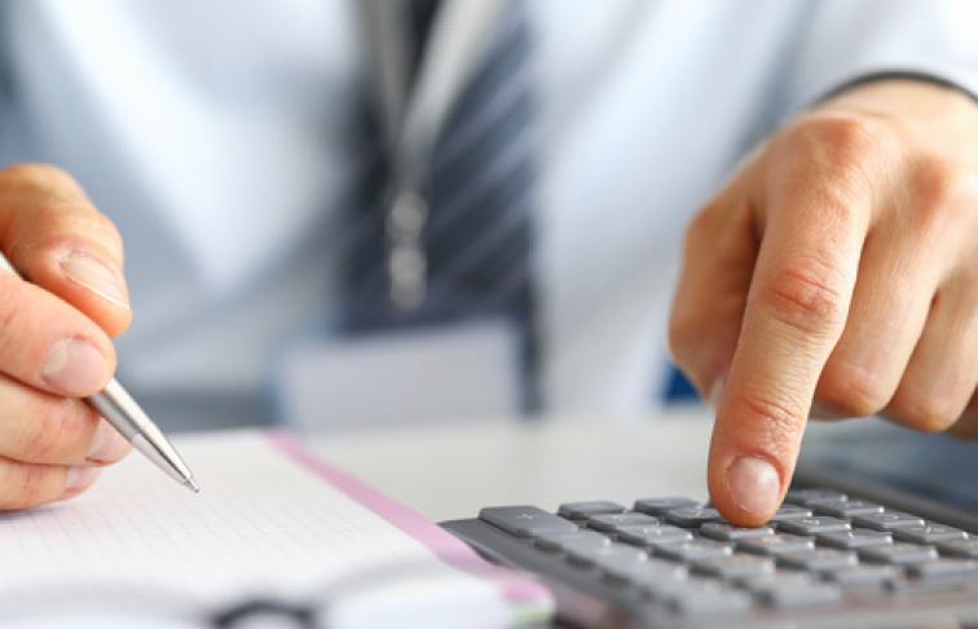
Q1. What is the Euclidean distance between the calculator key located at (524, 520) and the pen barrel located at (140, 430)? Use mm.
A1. Approximately 87 millimeters.

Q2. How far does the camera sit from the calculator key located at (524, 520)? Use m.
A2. Approximately 0.340 meters.

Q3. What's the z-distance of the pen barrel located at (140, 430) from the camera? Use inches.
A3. Approximately 14.5 inches.

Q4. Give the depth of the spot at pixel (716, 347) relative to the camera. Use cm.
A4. Approximately 43.8 centimeters.

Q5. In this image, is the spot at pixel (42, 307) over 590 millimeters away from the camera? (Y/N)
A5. N.

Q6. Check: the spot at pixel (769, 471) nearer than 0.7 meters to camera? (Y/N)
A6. Y.

